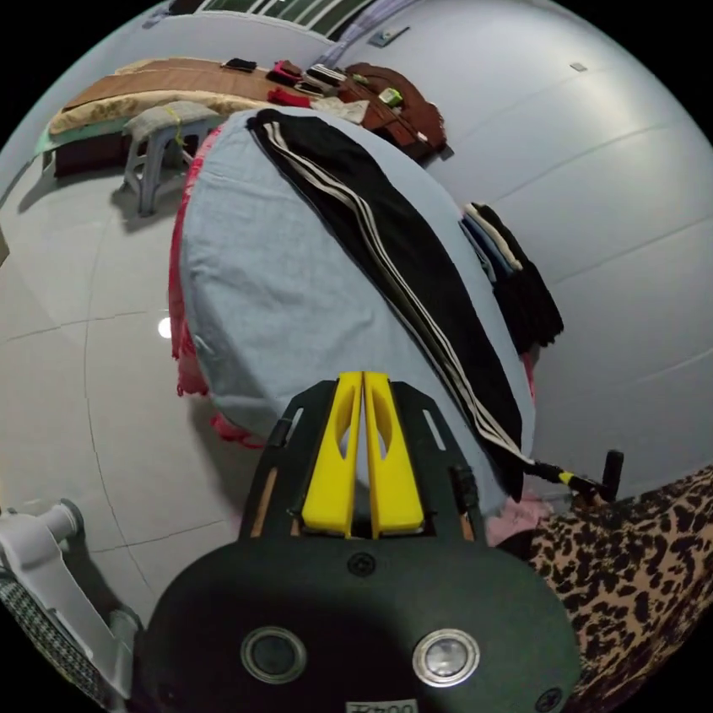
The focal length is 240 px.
> How far from the camera would you say the point at 326,560 is, in m? Return JSON.
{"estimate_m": 0.042}
> Order the point at 396,569 and the point at 402,172 by distance to the camera: which is closest? Return JSON.
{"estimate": "point at 396,569"}
> Could you figure out which of the point at 516,380 and the point at 559,413 is farther away? Return JSON.
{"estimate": "point at 559,413"}
> What depth would a depth sensor at the camera report for the point at 481,194, in m? Return JSON.
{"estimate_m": 1.072}
> I want to know how far the point at 470,453 is from the camera. [m] Return JSON.
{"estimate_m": 0.354}
> Can you estimate how far the point at 326,560 is from the point at 481,194, in m? Return JSON.
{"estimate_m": 1.584}
> Straight-line distance, the point at 396,569 to the point at 516,380, in m? Return JSON.
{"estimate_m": 0.836}
